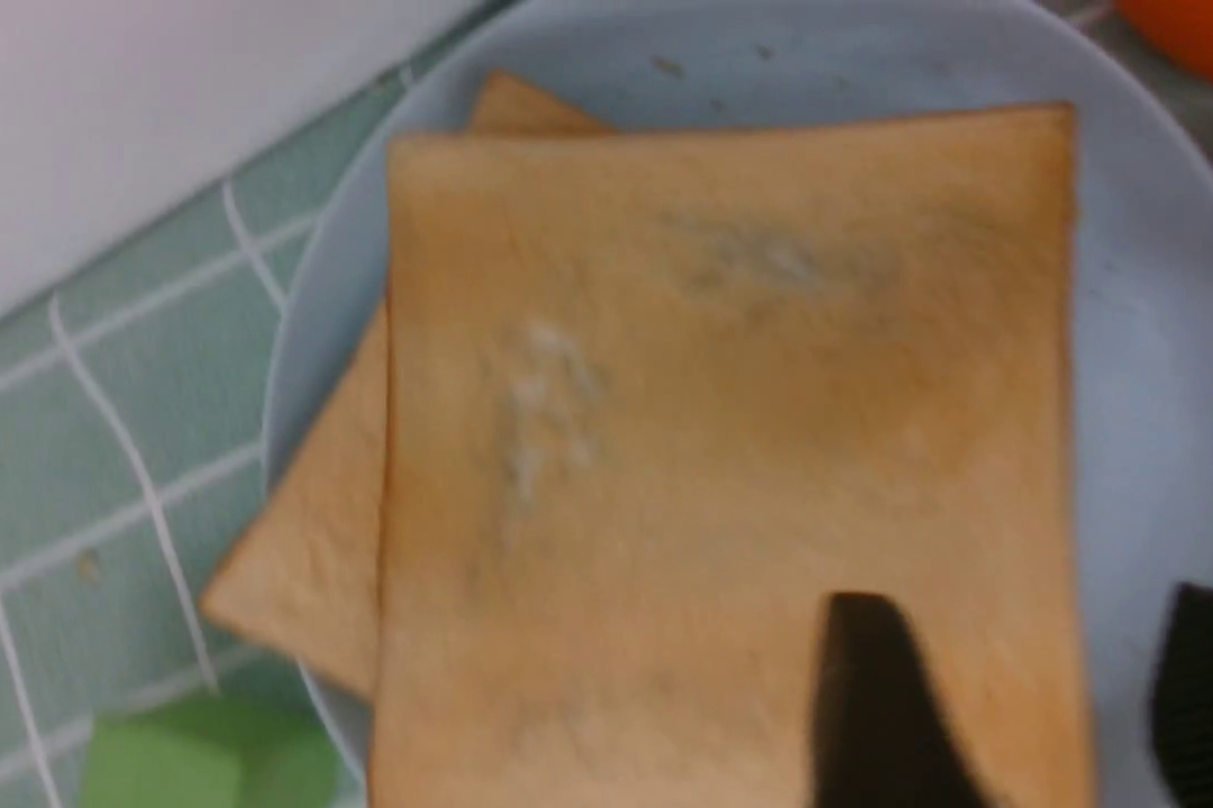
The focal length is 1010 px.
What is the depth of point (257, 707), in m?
0.217
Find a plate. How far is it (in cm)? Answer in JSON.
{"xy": [1176, 336], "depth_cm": 18.3}
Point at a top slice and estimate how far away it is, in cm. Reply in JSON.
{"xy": [695, 394], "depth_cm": 17.4}
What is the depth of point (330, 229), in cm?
21.0
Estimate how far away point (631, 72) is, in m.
0.209
